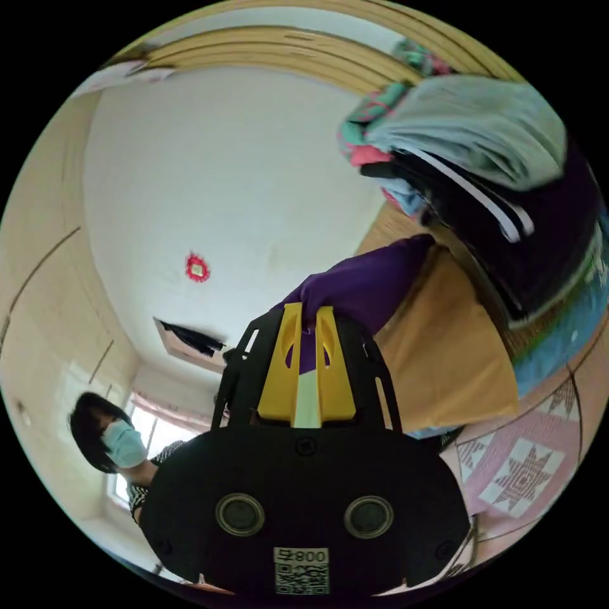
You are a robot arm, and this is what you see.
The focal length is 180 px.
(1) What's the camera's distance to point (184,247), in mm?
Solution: 1036
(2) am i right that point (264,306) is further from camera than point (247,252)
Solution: yep
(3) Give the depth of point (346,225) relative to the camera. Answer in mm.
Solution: 951
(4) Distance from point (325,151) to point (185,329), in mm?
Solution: 2069
